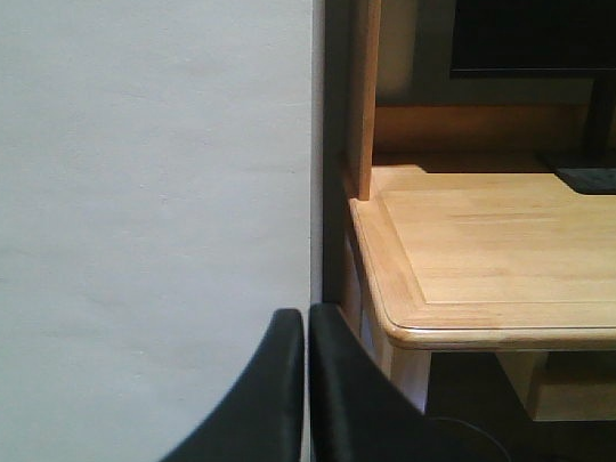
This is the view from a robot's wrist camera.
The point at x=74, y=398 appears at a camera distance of 0.906 meters.
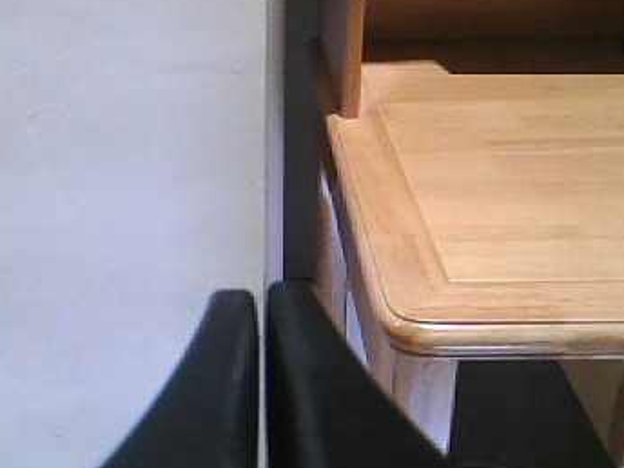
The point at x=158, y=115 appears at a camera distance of 0.750 meters.
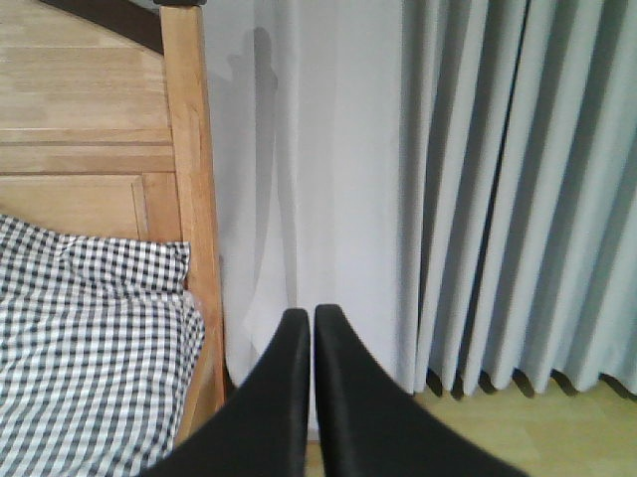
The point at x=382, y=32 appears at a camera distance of 0.981 meters.
